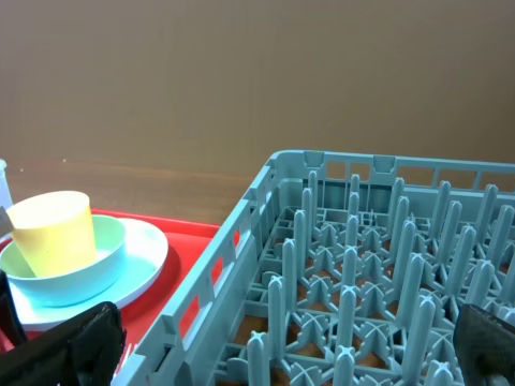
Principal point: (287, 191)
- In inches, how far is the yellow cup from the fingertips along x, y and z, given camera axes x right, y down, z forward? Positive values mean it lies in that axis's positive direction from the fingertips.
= [-8.7, 0.2, 9.1]
